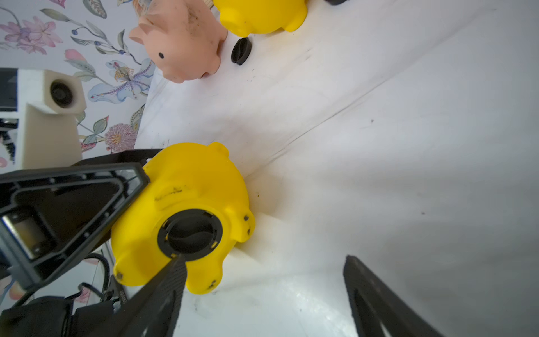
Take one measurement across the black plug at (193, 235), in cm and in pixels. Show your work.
Physical span ≈ 4.0 cm
Endpoints: (162, 227), (219, 242)
Span in the image = √((219 - 162)² + (242 - 227)²) = 59 px
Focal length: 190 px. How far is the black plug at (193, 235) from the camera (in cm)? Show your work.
Depth = focal length · physical span / span in the image = 190 · 4.0 / 59 = 12.9 cm
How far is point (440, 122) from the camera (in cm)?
10.6
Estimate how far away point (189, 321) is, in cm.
21.9
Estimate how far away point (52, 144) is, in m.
0.147
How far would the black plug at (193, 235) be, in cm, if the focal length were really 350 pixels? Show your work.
Depth = focal length · physical span / span in the image = 350 · 4.0 / 59 = 23.7 cm
